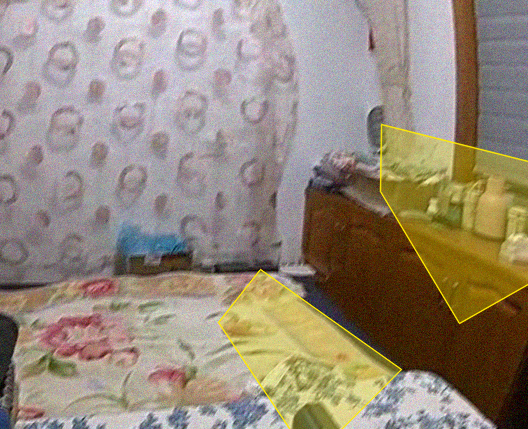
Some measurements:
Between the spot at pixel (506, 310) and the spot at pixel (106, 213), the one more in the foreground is the spot at pixel (506, 310).
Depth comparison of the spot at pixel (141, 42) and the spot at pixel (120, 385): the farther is the spot at pixel (141, 42).
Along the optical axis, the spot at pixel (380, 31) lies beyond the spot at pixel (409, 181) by 0.31 m.
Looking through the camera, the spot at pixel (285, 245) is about 2.39 m away.
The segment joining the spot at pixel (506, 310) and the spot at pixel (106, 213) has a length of 1.71 m.
